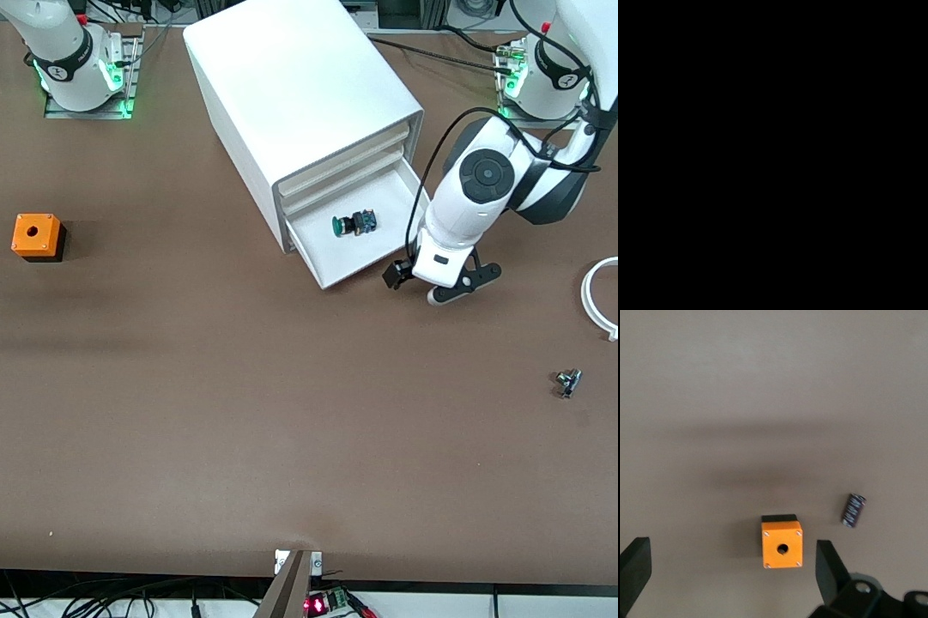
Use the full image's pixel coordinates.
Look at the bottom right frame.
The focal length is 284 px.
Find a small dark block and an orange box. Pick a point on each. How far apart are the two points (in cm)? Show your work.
Small dark block: pixel (853, 510), depth ~ 54.8 cm
Orange box: pixel (782, 543), depth ~ 53.4 cm
Difference in the image plane ~ 15.2 cm
Depth difference = 54.8 - 53.4 = 1.4 cm
Straight-line distance = sqrt(difference in the image plane**2 + depth difference**2) = sqrt(15.2**2 + 1.4**2) = 15.3 cm
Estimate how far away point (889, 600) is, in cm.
10.9
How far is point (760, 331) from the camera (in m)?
0.498
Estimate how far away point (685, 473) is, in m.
0.548
